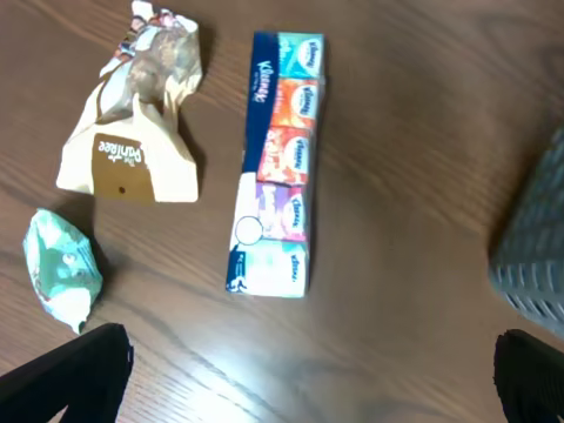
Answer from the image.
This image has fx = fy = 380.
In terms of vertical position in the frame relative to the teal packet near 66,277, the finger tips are further down.
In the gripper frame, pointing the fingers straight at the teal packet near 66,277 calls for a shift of 234 mm left and 142 mm down.
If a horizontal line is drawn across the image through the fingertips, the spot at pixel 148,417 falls below it.
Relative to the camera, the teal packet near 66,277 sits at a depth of 359 mm.
